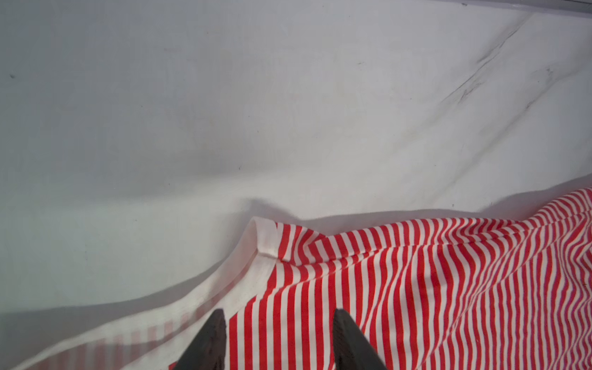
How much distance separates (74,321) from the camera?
126 mm

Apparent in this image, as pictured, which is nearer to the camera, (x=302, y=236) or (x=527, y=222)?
(x=302, y=236)

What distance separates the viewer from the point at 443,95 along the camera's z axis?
7.89 inches

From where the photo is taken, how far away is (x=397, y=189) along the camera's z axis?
18.8cm

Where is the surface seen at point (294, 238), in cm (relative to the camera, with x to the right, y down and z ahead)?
(-0.2, 3.4, 15.9)

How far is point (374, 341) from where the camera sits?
0.598ft

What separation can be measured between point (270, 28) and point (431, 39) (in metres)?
0.13

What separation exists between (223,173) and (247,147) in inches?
0.88

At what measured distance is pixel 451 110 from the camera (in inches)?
7.99

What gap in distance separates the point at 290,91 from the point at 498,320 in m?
0.25

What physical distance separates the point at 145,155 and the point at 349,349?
13.9cm

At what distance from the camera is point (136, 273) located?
0.14 m

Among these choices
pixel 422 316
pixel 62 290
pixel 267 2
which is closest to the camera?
pixel 62 290

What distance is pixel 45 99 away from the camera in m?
0.12

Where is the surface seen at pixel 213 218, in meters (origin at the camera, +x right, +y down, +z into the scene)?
(-0.053, 0.020, 0.148)

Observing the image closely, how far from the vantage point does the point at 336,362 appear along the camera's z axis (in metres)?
0.09

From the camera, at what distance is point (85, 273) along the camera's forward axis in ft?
0.42

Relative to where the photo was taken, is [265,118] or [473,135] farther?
[473,135]

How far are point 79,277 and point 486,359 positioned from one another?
0.31 metres

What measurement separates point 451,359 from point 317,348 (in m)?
0.12

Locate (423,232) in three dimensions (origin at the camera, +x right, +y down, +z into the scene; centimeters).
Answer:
(9.5, 3.4, 18.4)

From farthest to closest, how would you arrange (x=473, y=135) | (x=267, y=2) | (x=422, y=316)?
(x=473, y=135) > (x=422, y=316) > (x=267, y=2)

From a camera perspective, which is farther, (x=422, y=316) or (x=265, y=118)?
(x=422, y=316)
